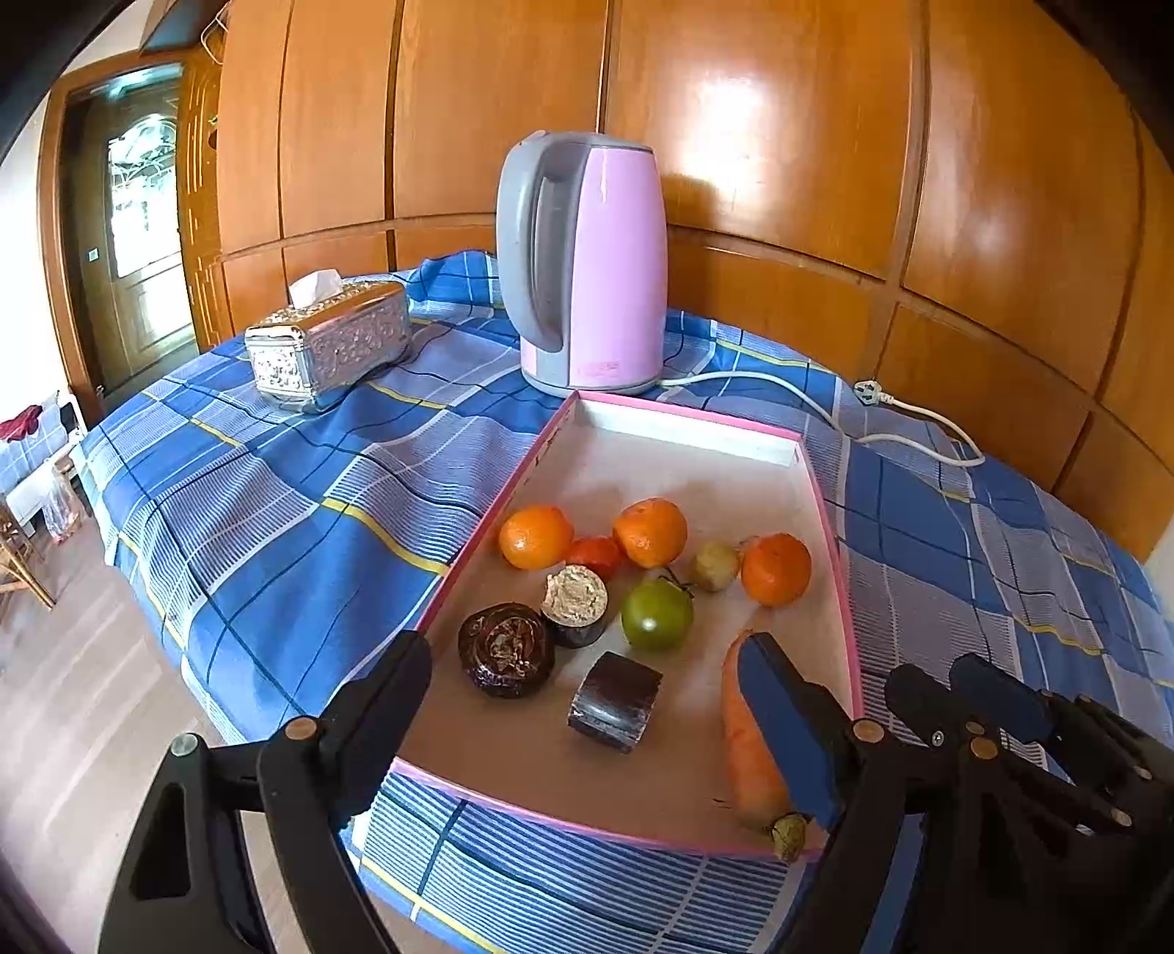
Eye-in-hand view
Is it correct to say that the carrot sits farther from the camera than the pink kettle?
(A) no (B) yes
A
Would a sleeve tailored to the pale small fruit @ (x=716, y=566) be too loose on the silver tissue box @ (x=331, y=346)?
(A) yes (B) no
B
